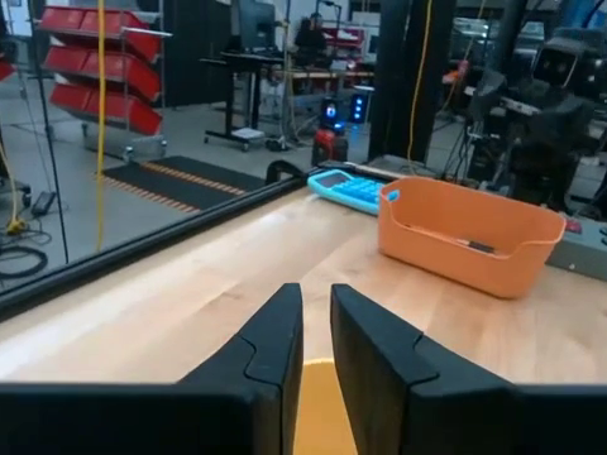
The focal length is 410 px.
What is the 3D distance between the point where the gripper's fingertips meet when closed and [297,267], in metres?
0.370

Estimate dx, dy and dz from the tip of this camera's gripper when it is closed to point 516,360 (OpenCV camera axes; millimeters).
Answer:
(184, 98, 259)

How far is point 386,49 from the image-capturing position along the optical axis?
3.627 meters

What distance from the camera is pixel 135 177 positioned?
318.6 cm

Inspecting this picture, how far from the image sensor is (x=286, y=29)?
398.9cm

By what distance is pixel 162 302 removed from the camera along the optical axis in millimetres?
383

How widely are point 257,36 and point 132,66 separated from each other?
122.2 cm

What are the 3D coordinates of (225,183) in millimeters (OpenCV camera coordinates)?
(-629, -351, 3284)

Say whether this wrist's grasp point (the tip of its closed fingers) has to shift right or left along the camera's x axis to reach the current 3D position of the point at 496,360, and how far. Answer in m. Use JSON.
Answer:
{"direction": "right", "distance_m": 0.164}

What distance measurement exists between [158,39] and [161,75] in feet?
1.015

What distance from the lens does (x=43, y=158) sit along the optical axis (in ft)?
11.083

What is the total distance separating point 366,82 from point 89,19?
335.5cm

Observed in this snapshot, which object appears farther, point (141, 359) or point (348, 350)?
point (141, 359)

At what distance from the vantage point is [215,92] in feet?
15.915

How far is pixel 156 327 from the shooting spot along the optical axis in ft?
1.143

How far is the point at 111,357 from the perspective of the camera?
1.017 feet

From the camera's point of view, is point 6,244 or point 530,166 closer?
point 530,166

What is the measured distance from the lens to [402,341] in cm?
7.2

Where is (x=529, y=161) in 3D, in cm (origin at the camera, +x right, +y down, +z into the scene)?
(34.5, -10.2, 64.2)

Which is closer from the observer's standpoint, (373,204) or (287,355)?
(287,355)

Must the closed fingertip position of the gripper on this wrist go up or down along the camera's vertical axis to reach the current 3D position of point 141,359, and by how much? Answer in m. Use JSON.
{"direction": "down", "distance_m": 0.083}

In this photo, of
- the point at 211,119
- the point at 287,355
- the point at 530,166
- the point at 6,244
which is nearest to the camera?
the point at 287,355

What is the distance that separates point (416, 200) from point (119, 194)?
8.834 ft

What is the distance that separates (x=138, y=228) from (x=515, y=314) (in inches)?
89.94

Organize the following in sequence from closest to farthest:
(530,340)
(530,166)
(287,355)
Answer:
(287,355)
(530,340)
(530,166)

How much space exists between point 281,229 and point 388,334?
1.643 ft

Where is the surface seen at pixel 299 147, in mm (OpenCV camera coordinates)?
(-54, -891, 4574)
